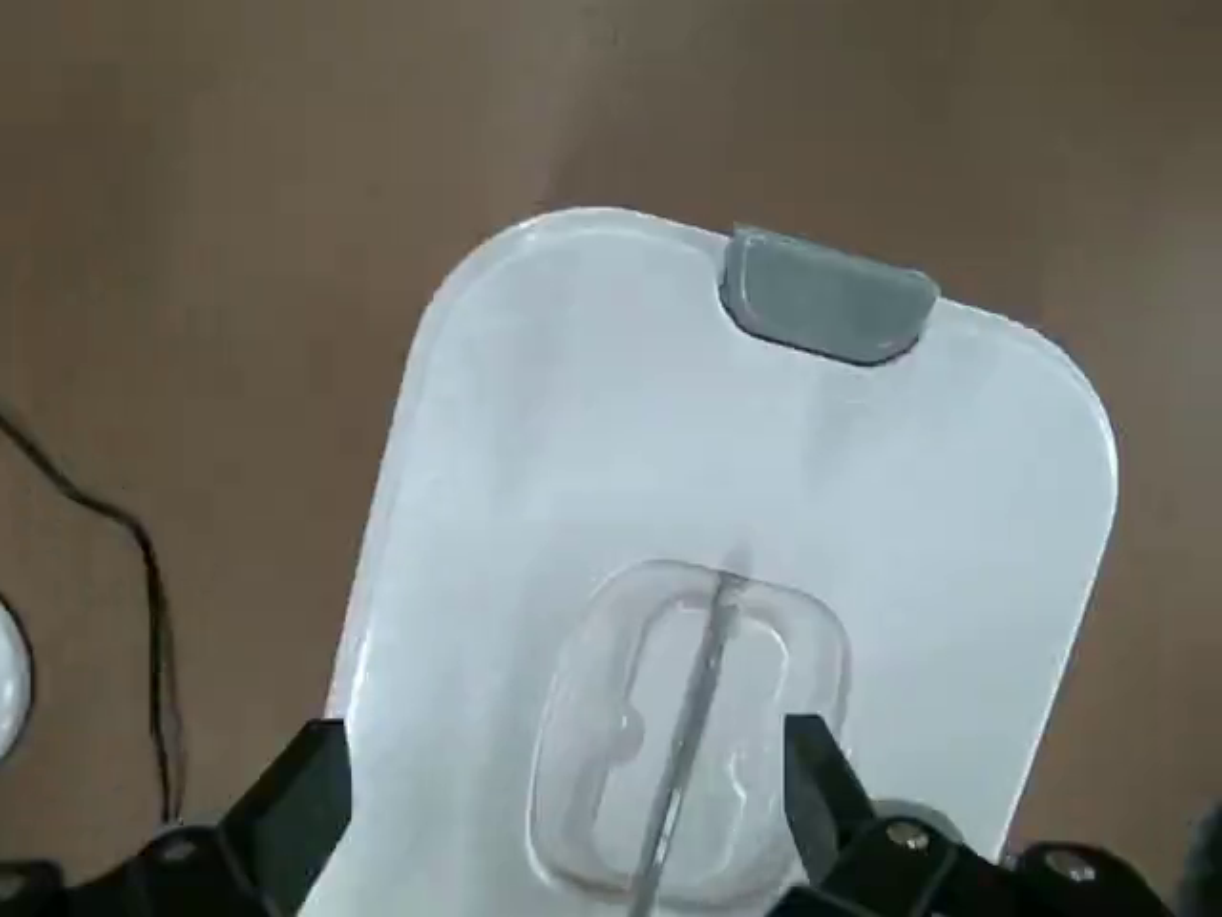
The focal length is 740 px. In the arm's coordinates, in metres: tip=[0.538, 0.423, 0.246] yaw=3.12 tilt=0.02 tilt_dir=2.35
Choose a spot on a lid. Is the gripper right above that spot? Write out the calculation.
Lid: at (659, 516)
Going straight down, the gripper lands at: (583, 595)
Error right in the image ≈ 0.024 m
Error up in the image ≈ 0.026 m
Image right, in the arm's axes = (cos(yaw), sin(yaw)) = (cos(3.12), sin(3.12)) = (-1.000, 0.022)
Image up, in the arm's axes = (-sin(yaw), cos(yaw)) = (-0.022, -1.000)
Move = error right * image right + error up * image up = 0.024 * (-1.000, 0.022) + 0.026 * (-0.022, -1.000) = (-0.025, -0.025) m
Goal = tip + move = (0.538, 0.423) + (-0.025, -0.025) = (0.513, 0.398) m
Distance to move = sqrt((-0.025)^2 + (-0.025)^2) = 0.035 m
Lined up (within 0.02 m)? 0.035 >= 0.02, so no
